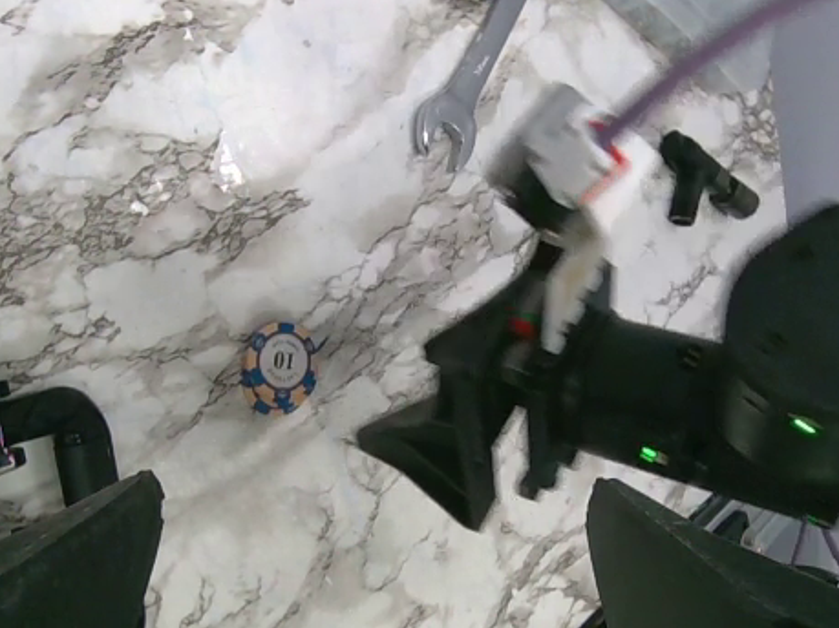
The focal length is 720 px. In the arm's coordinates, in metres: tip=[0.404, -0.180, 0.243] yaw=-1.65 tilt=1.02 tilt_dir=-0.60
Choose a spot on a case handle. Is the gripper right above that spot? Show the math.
Case handle: at (53, 426)
Spot straight below the gripper: (91, 434)
Error right in the image ~ -0.016 m
Error up in the image ~ 0.005 m
Image right, in the arm's axes = (cos(yaw), sin(yaw)) = (cos(-1.65), sin(-1.65)) = (-0.079, -0.997)
Image up, in the arm's axes = (-sin(yaw), cos(yaw)) = (0.997, -0.079)
Move = error right * image right + error up * image up = -0.016 * (-0.079, -0.997) + 0.005 * (0.997, -0.079) = (0.006, 0.016) m
New position = tip + move = (0.404, -0.180) + (0.006, 0.016) = (0.410, -0.164) m
Length of the move = sqrt(0.006**2 + 0.016**2) = 0.017 m
Lined up (within 0.02 m)? 0.017 < 0.02, so yes
